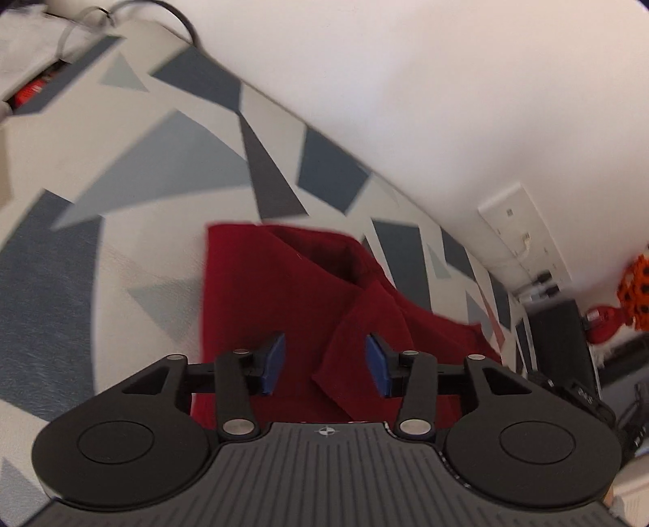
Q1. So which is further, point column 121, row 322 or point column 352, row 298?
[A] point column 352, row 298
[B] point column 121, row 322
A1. [A] point column 352, row 298

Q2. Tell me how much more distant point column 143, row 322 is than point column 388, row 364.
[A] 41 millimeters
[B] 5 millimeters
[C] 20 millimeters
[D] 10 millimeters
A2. [A] 41 millimeters

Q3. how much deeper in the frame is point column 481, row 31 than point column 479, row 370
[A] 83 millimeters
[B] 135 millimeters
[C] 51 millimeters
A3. [B] 135 millimeters

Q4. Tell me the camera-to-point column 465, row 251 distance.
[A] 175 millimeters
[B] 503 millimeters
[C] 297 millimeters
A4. [B] 503 millimeters

